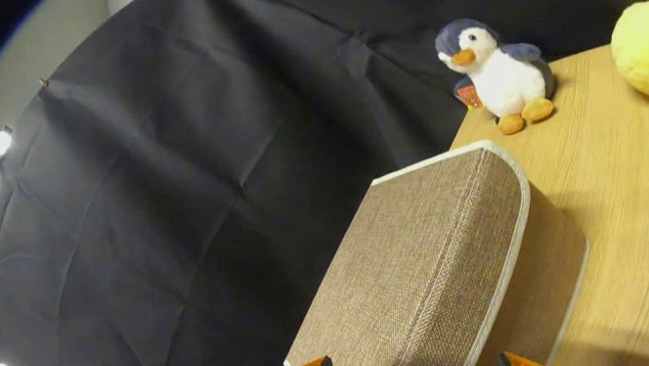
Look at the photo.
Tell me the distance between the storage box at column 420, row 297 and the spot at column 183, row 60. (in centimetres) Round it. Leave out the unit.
105
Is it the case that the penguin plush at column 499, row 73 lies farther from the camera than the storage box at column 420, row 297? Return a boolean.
true
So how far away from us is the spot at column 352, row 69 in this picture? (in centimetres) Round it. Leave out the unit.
92
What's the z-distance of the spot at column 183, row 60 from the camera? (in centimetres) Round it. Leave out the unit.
90
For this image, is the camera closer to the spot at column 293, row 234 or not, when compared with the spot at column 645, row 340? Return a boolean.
false
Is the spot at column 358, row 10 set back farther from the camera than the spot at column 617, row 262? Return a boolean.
true
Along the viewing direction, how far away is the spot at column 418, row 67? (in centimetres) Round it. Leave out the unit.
88
